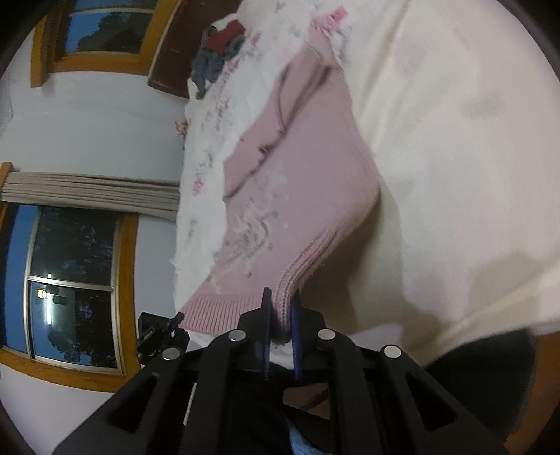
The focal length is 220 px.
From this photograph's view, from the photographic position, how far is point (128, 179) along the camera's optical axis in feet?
4.646

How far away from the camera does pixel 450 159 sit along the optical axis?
0.134 meters

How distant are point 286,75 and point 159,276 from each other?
1593mm

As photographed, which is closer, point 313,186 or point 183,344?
point 313,186

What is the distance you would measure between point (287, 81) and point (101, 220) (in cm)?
179.1

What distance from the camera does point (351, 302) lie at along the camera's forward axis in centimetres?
22.5

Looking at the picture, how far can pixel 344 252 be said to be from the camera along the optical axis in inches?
9.15

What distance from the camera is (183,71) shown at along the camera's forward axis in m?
1.338

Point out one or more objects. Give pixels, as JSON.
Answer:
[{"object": "bedspread", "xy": [455, 139]}]

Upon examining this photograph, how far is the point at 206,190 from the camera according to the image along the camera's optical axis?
79.5 centimetres

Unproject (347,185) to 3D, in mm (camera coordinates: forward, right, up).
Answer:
(226, 76, 59)

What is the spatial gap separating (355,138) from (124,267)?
5.670ft

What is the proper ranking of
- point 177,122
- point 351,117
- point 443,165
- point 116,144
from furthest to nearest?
point 177,122
point 116,144
point 351,117
point 443,165

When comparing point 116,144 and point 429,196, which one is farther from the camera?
point 116,144

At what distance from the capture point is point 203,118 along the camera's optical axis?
3.467 ft

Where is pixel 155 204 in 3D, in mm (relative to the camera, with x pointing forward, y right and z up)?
(1501, -1004, 271)

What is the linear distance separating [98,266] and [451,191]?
1944 mm

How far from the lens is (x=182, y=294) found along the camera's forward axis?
0.865m
